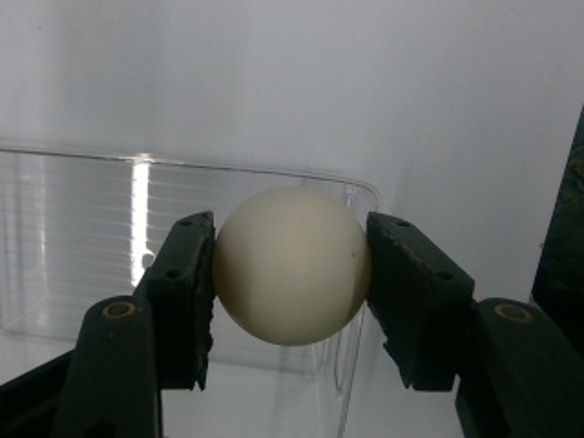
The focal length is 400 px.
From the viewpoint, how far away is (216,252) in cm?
8.8

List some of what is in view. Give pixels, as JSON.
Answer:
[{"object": "clear bin", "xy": [52, 238]}]

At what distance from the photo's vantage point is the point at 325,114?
25.4 centimetres

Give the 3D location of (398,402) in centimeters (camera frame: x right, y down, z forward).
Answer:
(8.0, 13.8, 30.6)

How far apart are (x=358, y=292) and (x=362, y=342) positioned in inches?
8.76

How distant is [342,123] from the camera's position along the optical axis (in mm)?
255

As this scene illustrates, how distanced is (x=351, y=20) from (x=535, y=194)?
0.522 feet

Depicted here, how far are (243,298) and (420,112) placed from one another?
0.21m

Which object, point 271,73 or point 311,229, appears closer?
point 311,229

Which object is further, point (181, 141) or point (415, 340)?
point (181, 141)

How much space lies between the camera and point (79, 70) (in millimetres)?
248

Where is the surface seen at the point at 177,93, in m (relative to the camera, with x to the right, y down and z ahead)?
(-0.074, -0.081, 0.251)

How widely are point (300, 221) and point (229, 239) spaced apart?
0.02 m

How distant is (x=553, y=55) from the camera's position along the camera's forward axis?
246 millimetres

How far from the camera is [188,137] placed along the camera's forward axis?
10.14 inches

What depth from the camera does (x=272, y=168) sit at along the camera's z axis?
0.858ft

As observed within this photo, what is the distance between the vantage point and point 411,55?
0.25 meters

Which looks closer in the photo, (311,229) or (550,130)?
(311,229)
